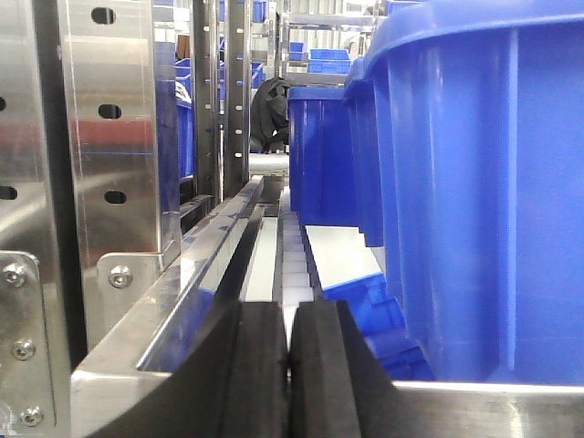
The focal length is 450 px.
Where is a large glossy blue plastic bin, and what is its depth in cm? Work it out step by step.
Location: (321, 154)
Edge pixels: (317, 88), (325, 225)
Size in pixels = √((325 − 317)² + (225 − 88)²) = 137 px
True size ≈ 17.1 cm
Distance from the camera = focal length × true size / size in pixels = 450 × 17.1 / 137 = 56.2 cm
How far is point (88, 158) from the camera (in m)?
0.26
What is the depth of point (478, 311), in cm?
20.2
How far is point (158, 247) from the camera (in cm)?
27.7
